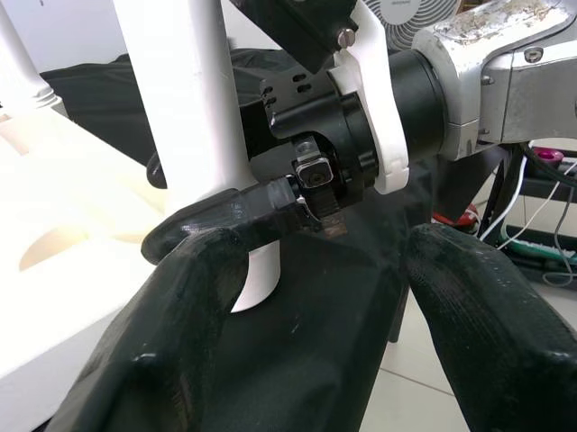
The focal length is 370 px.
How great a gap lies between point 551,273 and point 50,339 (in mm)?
1101

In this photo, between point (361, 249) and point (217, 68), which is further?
point (361, 249)

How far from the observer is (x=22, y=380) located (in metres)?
0.109

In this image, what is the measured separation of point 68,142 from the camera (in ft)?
0.936

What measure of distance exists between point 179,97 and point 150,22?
0.024 meters

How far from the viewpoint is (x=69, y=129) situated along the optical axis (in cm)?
29.7

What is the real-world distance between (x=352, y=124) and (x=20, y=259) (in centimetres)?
16.2

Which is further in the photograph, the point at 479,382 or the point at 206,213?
the point at 206,213

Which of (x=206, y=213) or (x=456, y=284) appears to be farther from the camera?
(x=206, y=213)

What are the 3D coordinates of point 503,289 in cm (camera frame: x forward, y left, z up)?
(6.3, -3.6, -1.3)

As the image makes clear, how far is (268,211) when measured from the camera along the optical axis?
119mm

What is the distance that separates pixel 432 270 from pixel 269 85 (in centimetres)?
9.1

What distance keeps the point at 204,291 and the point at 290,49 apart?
3.28 inches

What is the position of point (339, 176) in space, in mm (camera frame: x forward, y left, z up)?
(134, -17, 13)

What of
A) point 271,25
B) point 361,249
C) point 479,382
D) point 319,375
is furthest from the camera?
point 361,249

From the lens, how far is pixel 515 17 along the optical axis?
125 mm

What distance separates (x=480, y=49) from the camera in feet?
0.410

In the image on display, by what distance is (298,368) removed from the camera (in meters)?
0.155

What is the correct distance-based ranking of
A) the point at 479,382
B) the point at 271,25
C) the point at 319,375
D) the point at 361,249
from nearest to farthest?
the point at 479,382 → the point at 271,25 → the point at 319,375 → the point at 361,249

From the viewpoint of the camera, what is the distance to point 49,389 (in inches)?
4.56

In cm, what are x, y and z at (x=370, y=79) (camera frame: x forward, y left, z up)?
(12.0, -2.5, 4.4)

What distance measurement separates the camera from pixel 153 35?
11.6 cm
